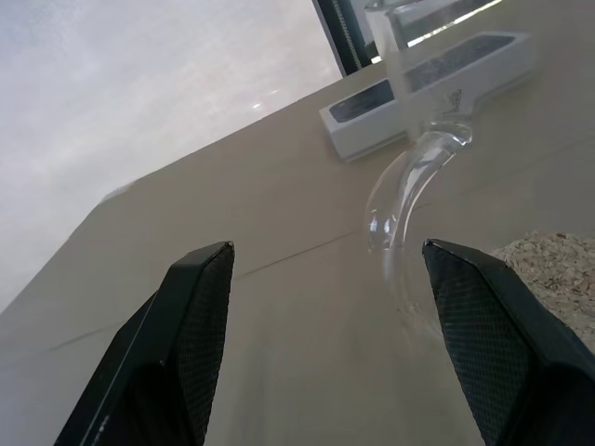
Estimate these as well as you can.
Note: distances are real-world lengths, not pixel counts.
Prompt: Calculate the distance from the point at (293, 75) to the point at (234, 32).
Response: roughly 13.0 centimeters

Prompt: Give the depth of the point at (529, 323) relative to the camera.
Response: Somewhere near 6.2 centimeters.

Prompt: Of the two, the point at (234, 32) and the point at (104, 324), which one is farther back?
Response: The point at (234, 32) is more distant.

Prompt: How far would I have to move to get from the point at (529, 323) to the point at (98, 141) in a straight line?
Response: It comes to 84.1 centimeters.

